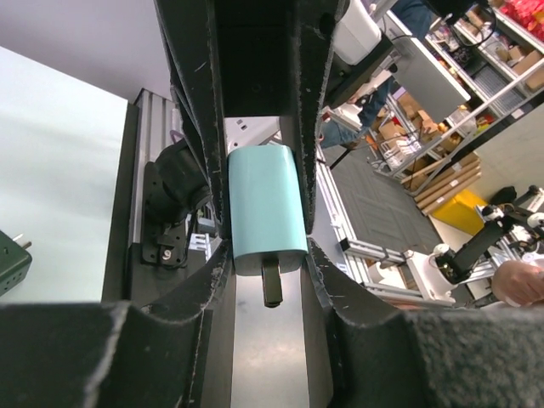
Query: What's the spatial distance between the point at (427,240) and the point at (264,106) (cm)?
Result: 369.5 centimetres
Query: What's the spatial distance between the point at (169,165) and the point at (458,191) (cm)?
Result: 386.5 centimetres
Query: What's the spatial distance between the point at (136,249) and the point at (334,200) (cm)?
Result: 61.6 centimetres
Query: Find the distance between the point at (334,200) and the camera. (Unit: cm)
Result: 96.3 centimetres
